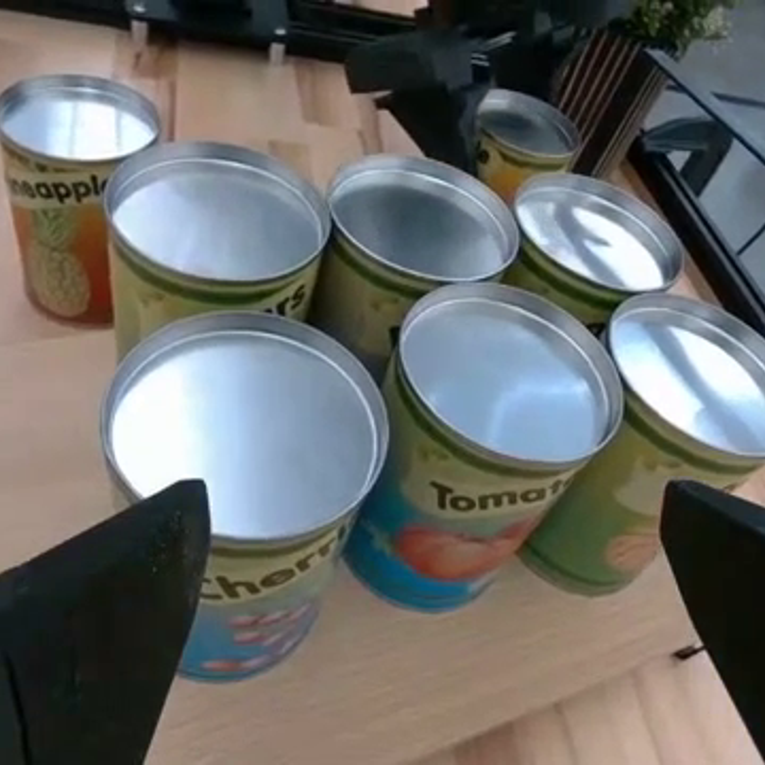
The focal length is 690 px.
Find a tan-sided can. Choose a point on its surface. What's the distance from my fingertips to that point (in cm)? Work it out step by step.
Where the fingertips would meet: at (448, 504), depth: about 10.9 cm
Tan-sided can: at (77, 120), depth: about 30.0 cm
Ahead = object depth - fingertip depth = 30.0 - 10.9 = 19.1 cm
Right of the fingertips: about -14.4 cm
Down from the fingertips: about -13.6 cm
Straight-line distance = sqrt(ahead^2 + right^2 + down^2) = sqrt(19.1^2 + (-14.4)^2 + (-13.6)^2) = 27.5 cm
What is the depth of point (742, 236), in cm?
226.9
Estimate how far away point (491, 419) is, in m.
0.19
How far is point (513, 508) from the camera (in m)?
0.20
